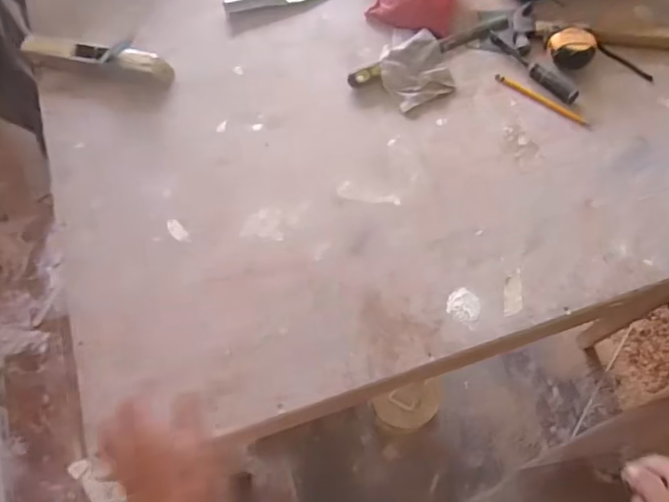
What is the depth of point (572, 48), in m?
0.851
